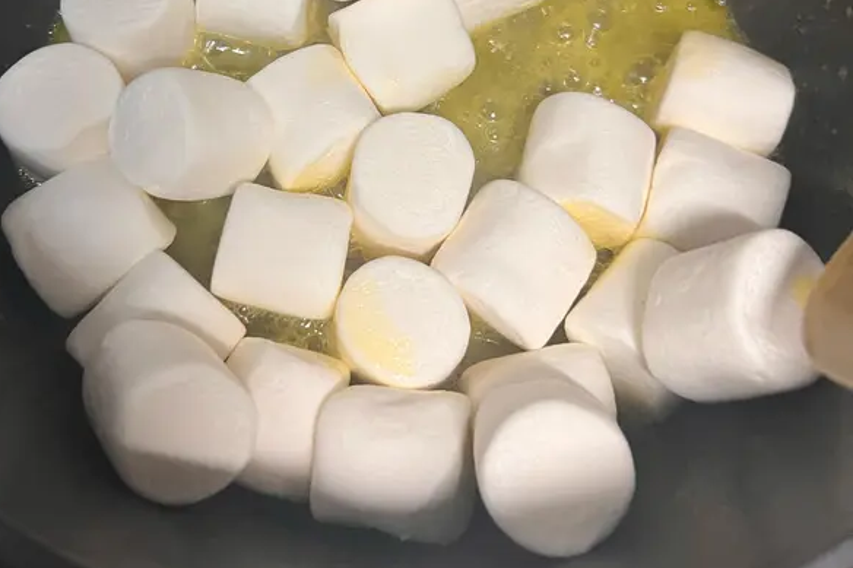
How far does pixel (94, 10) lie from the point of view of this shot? around 30.9 centimetres
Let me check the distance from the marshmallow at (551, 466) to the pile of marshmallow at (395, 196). around 5.8 centimetres
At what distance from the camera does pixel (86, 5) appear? around 30.9 centimetres
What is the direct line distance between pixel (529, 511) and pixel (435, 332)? around 3.7 centimetres
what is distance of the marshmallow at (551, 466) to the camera around 26.3 centimetres
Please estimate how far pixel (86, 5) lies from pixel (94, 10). around 0.2 centimetres
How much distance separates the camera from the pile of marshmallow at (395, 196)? around 29.7 centimetres
